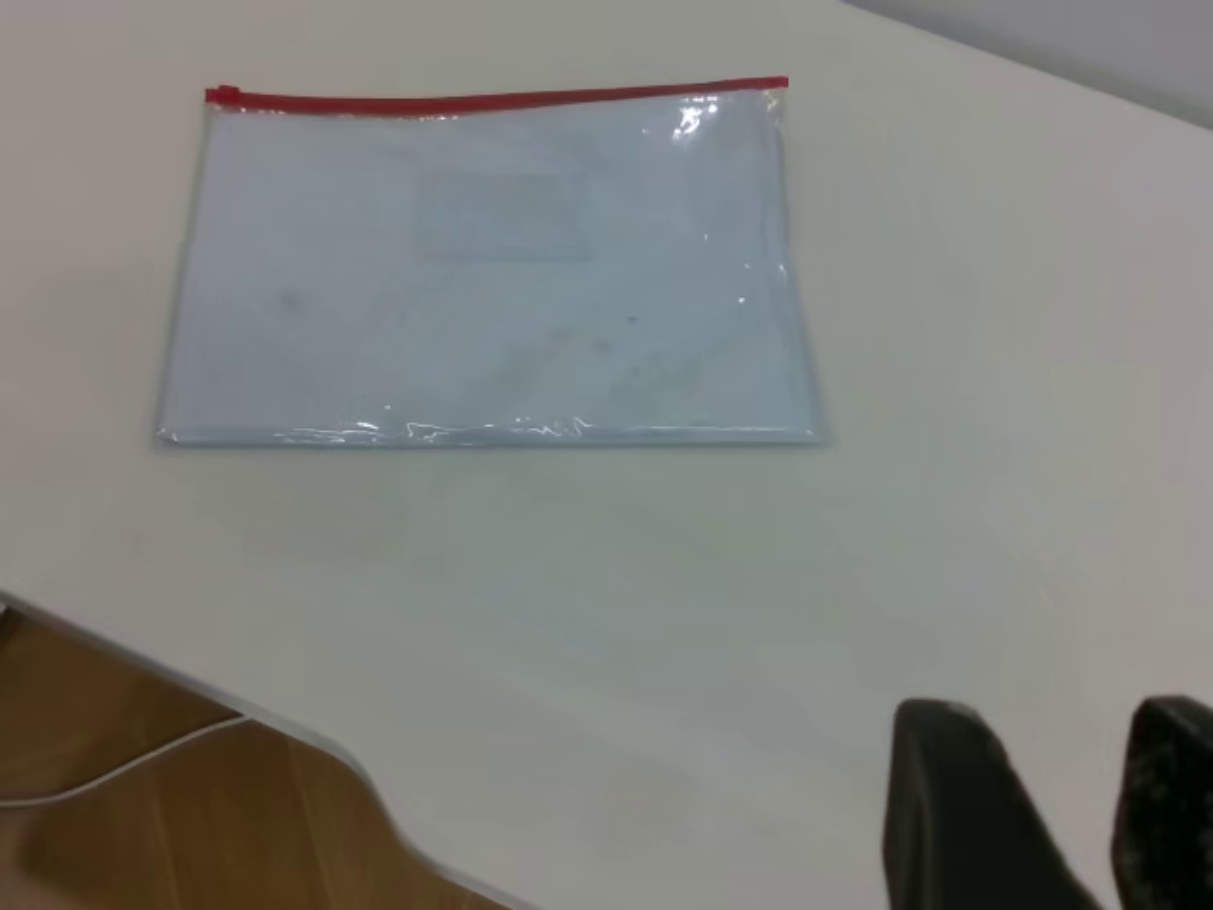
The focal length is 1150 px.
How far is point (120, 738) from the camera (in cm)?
127.0
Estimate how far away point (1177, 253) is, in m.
0.65
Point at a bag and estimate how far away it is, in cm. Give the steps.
Location: (493, 287)
Edge pixels: (181, 265), (792, 261)
Apparent size = sqrt((792 - 181)**2 + (265 - 261)**2) = 611 px
Actual size ~ 31.9 cm
Depth = focal length * actual size / apparent size = 1150 * 31.9 / 611 = 60.0 cm
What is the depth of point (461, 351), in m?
0.58
